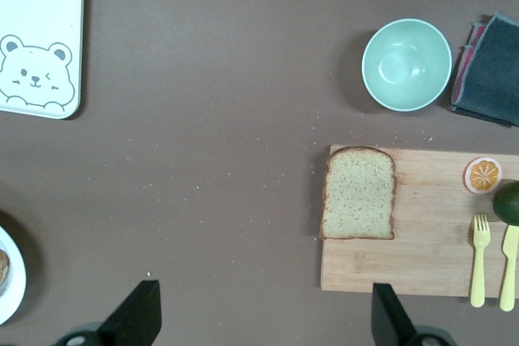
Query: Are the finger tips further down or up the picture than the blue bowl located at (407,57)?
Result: down
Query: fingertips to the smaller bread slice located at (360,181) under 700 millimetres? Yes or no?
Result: yes
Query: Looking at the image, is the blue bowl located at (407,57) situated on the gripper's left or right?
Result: right
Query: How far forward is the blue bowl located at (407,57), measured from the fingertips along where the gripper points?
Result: approx. 363 millimetres
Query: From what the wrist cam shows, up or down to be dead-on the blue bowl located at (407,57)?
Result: up
